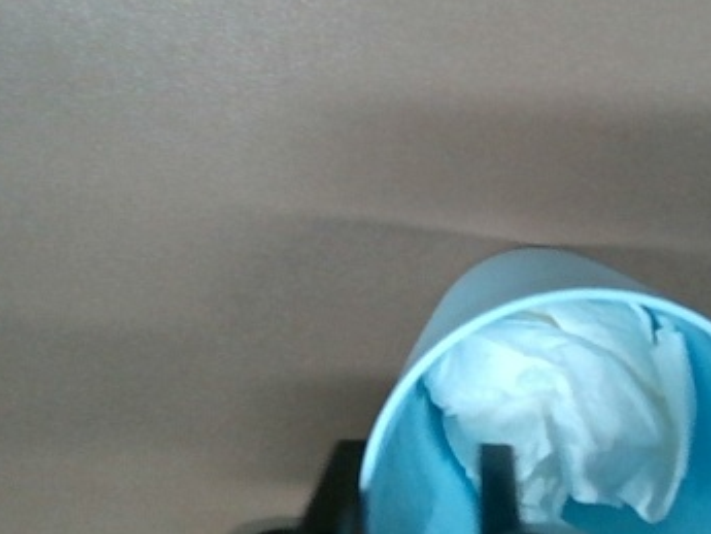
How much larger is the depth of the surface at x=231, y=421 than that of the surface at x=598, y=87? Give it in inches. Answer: 1.3 in.
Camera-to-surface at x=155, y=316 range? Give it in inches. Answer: 8.9 in.
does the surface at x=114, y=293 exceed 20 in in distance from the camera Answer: Nope.
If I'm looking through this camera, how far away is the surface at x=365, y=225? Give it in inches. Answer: 8.4 in.
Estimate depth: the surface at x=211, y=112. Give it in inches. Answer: 8.3 in.
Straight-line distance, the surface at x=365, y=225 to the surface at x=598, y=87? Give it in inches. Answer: 2.8 in.
